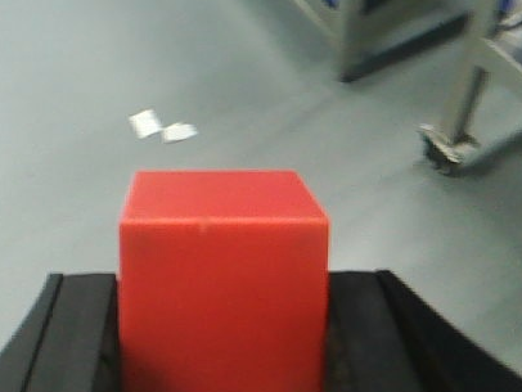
Say which is nearer to the lens: point [435, 67] or the red cube located at [223, 291].
red cube located at [223, 291]
Using depth, how far is point [223, 55] from the red cube located at [223, 291] in metres? Just the number.
1.399
Depth of point [161, 383] from the viewer in metres? Just the number.
0.116
Where along the depth axis is point [223, 55], counting from the camera in metres? Just the number.
1.462
